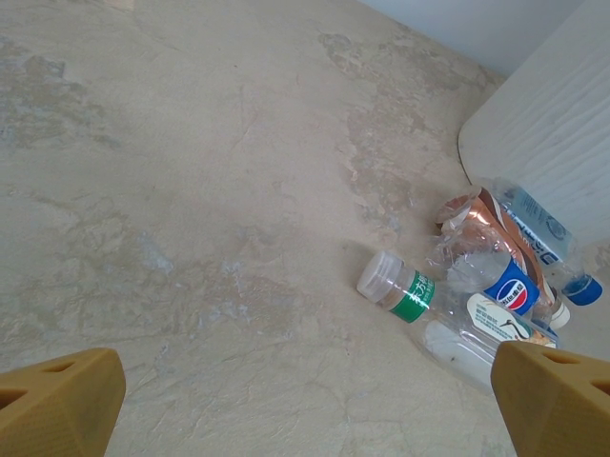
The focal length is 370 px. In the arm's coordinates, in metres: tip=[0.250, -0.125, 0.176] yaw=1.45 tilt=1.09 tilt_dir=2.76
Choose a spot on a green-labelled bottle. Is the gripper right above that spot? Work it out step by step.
Green-labelled bottle: pixel (405, 290)
Going straight down, the gripper lands at: (181, 417)
Offset right in the image ≈ 0.143 m
Offset up in the image ≈ 0.091 m
Image right, in the arm's axes = (cos(yaw), sin(yaw)) = (cos(1.45), sin(1.45)) = (0.121, 0.993)
Image up, in the arm's axes = (-sin(yaw), cos(yaw)) = (-0.993, 0.121)
Move = offset right × image right + offset up × image up = 0.143 × (0.121, 0.993) + 0.091 × (-0.993, 0.121) = (-0.073, 0.153) m
Goal = tip + move = (0.250, -0.125) + (-0.073, 0.153) = (0.177, 0.028) m
Distance to move = √((-0.073)² + 0.153²) = 0.170 m
Lined up (within 0.02 m)? 0.170 ≥ 0.02, so no
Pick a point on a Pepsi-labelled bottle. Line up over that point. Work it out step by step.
Pepsi-labelled bottle: pixel (510, 286)
Going straight down, the gripper lands at: (181, 417)
Offset right in the image ≈ 0.233 m
Offset up in the image ≈ 0.103 m
Image right, in the arm's axes = (cos(yaw), sin(yaw)) = (cos(1.45), sin(1.45)) = (0.121, 0.993)
Image up, in the arm's axes = (-sin(yaw), cos(yaw)) = (-0.993, 0.121)
Move = offset right × image right + offset up × image up = 0.233 × (0.121, 0.993) + 0.103 × (-0.993, 0.121) = (-0.074, 0.244) m
Goal = tip + move = (0.250, -0.125) + (-0.074, 0.244) = (0.176, 0.119) m
Distance to move = √((-0.074)² + 0.244²) = 0.255 m
Lined up already (within 0.02 m)? 0.255 ≥ 0.02, so no
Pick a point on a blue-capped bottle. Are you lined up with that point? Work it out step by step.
Blue-capped bottle: pixel (543, 233)
Going straight down, the gripper lands at: (181, 417)
Offset right in the image ≈ 0.318 m
Offset up in the image ≈ 0.179 m
Image right, in the arm's axes = (cos(yaw), sin(yaw)) = (cos(1.45), sin(1.45)) = (0.121, 0.993)
Image up, in the arm's axes = (-sin(yaw), cos(yaw)) = (-0.993, 0.121)
Move = offset right × image right + offset up × image up = 0.318 × (0.121, 0.993) + 0.179 × (-0.993, 0.121) = (-0.139, 0.337) m
Goal = tip + move = (0.250, -0.125) + (-0.139, 0.337) = (0.111, 0.212) m
Distance to move = √((-0.139)² + 0.337²) = 0.365 m
Lined up (within 0.02 m)? 0.365 ≥ 0.02, so no
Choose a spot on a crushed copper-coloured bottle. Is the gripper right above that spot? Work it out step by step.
Crushed copper-coloured bottle: pixel (474, 217)
Going straight down, the gripper lands at: (181, 417)
Offset right in the image ≈ 0.217 m
Offset up in the image ≈ 0.168 m
Image right, in the arm's axes = (cos(yaw), sin(yaw)) = (cos(1.45), sin(1.45)) = (0.121, 0.993)
Image up, in the arm's axes = (-sin(yaw), cos(yaw)) = (-0.993, 0.121)
Move = offset right × image right + offset up × image up = 0.217 × (0.121, 0.993) + 0.168 × (-0.993, 0.121) = (-0.141, 0.236) m
Goal = tip + move = (0.250, -0.125) + (-0.141, 0.236) = (0.109, 0.111) m
Distance to move = √((-0.141)² + 0.236²) = 0.275 m
Lined up (within 0.02 m)? 0.275 ≥ 0.02, so no
